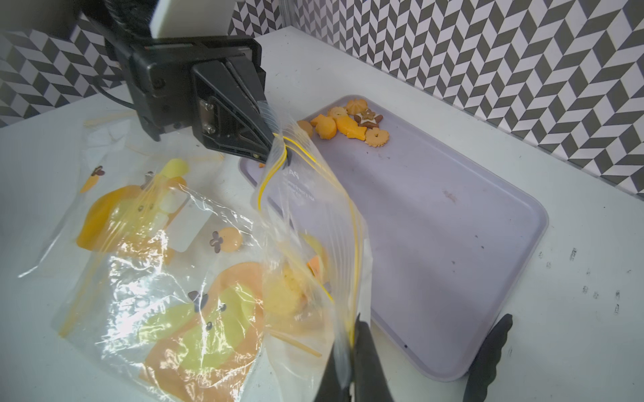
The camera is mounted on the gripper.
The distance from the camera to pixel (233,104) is 153 millimetres.
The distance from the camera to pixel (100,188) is 323 millimetres.
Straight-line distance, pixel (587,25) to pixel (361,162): 335 millimetres.
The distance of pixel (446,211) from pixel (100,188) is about 496 millimetres.
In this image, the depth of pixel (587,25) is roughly 297 millimetres.
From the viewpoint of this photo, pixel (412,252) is 284 millimetres away.
